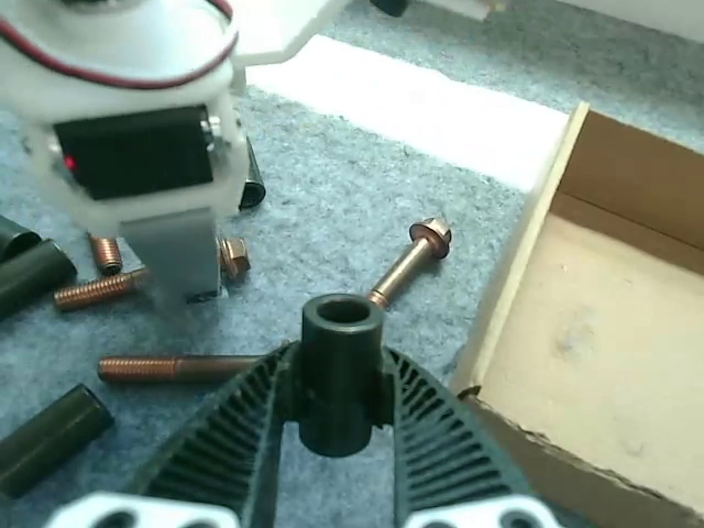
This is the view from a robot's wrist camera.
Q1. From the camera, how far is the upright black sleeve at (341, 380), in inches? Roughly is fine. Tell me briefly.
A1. The camera is 4 in from the upright black sleeve at (341, 380).

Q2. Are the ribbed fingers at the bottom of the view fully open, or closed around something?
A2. Closed around something

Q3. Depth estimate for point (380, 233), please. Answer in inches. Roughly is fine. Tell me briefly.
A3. Looks like 9 in.

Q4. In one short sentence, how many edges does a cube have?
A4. A cube has twelve edges.

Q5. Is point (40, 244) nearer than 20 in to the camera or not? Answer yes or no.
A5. Yes.

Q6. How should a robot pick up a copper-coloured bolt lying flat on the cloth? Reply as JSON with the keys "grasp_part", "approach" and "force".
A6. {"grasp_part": "middle of the shank", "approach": "from above, with the fingers closing across the bolt's length", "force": "firm but moderate"}

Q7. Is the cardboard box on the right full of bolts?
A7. No, it looks empty

